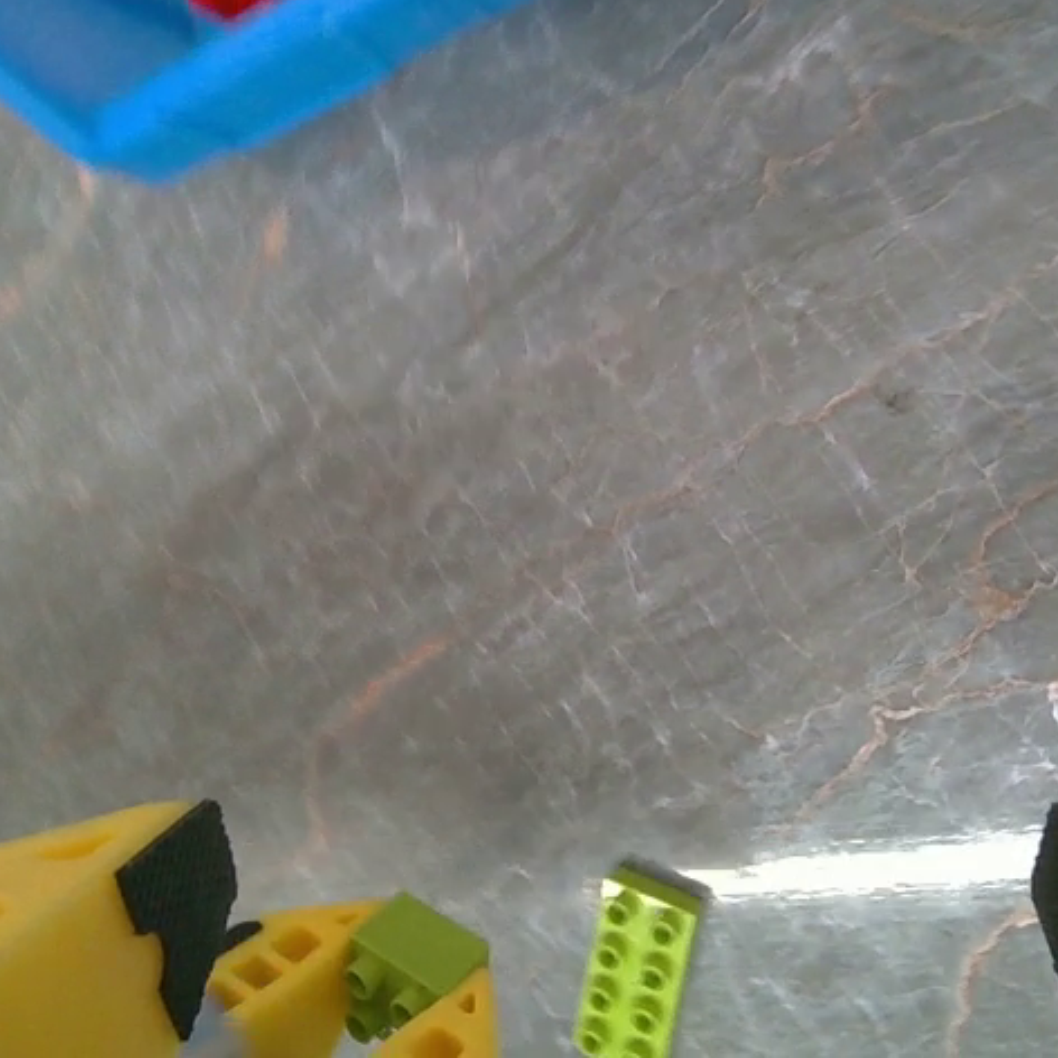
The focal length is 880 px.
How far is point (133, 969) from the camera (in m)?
0.08
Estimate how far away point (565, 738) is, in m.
0.30
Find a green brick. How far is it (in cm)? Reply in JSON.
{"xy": [651, 906], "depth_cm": 28.1}
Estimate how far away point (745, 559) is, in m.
0.27
